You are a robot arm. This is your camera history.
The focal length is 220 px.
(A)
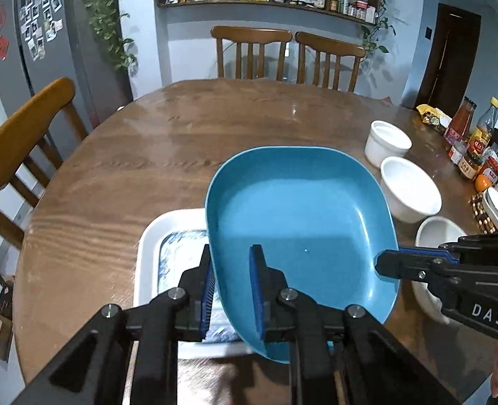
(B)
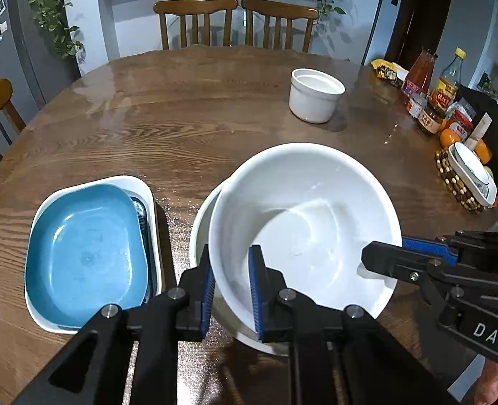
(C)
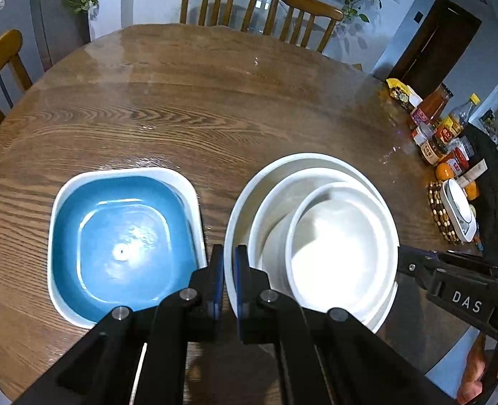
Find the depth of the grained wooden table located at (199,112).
287 mm
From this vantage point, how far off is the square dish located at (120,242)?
172 mm
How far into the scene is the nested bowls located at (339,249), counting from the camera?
149 mm
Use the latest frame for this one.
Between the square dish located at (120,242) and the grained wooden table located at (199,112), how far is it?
205 mm
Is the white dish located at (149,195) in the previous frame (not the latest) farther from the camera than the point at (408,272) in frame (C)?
yep
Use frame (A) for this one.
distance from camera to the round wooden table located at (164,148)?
347 mm
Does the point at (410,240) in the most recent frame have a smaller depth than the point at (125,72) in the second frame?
yep
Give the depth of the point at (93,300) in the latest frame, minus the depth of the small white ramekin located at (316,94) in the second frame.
-126 mm
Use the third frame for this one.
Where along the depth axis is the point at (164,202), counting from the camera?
185 mm
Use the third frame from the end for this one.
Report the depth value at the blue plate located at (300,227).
149 mm
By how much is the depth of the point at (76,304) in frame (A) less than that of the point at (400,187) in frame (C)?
174 mm
